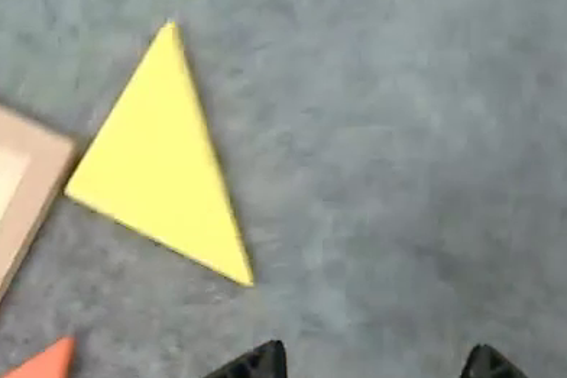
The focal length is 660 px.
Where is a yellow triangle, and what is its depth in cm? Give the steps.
Pixel: (146, 173)
Opposite edges: (70, 196), (212, 153)
Size in pixels = √((212 - 70)² + (196 - 153)²) = 148 px
Real size ≈ 5.0 cm
Distance = focal length × real size / size in pixels = 660 × 5.0 / 148 = 22.3 cm
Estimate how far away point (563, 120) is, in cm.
27.0
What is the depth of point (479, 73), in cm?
26.6
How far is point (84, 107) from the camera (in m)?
0.23
